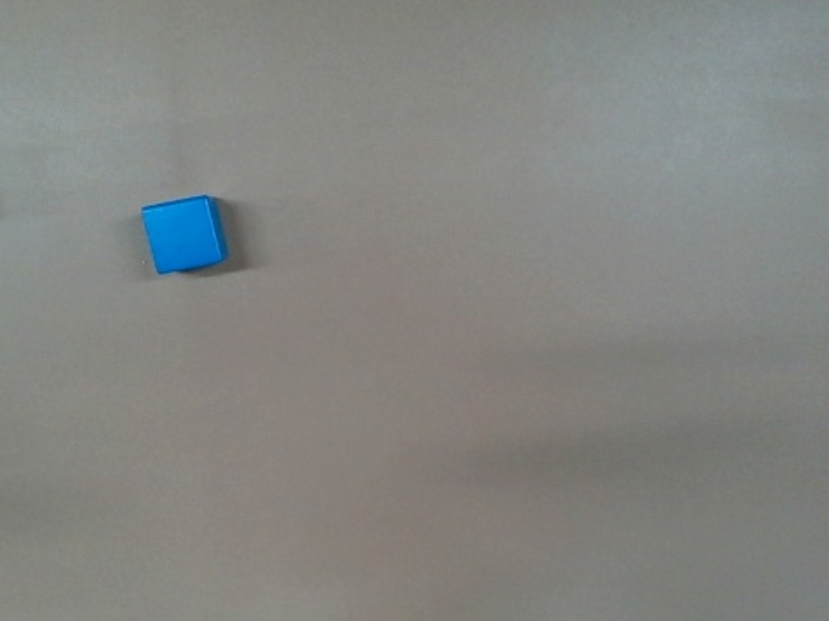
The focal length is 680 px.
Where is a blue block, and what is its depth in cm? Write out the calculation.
Pixel: (181, 227)
Edges: (149, 241), (221, 226)
Apparent span = sqrt((221 - 149)**2 + (241 - 226)**2) = 74 px
Physical span ~ 5.4 cm
Distance from the camera = focal length * physical span / apparent span = 680 * 5.4 / 74 = 49.6 cm
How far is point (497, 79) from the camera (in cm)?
51.6
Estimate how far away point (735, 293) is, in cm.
56.7
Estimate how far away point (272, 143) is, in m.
0.52
